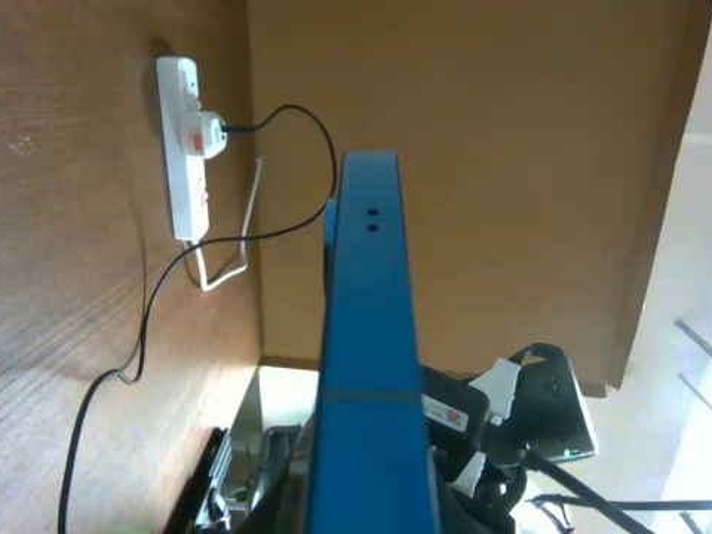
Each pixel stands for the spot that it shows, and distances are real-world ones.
Query: So how far is the spot at pixel x=413, y=140 from the spot at pixel x=169, y=70?
Result: 49.2 cm
Query: Is the spot at pixel x=116, y=70 less than 23 cm from the camera?
Result: nope
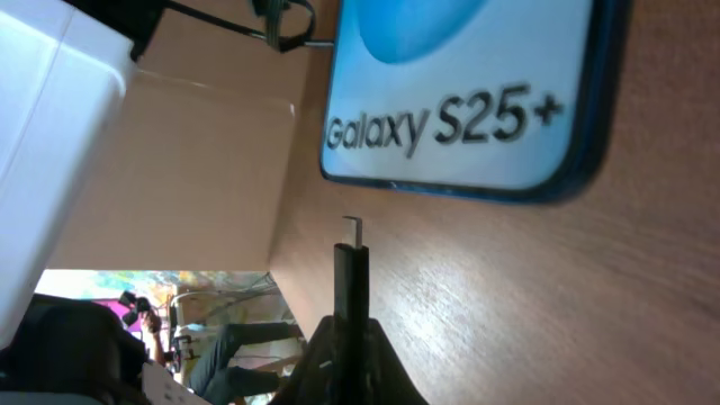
Query: So how far is the spot at pixel x=38, y=324 from the spot at pixel x=603, y=230?
Result: 38.3 cm
Query: Is the spot at pixel x=326, y=342 less than 20 cm from the camera?
Result: yep
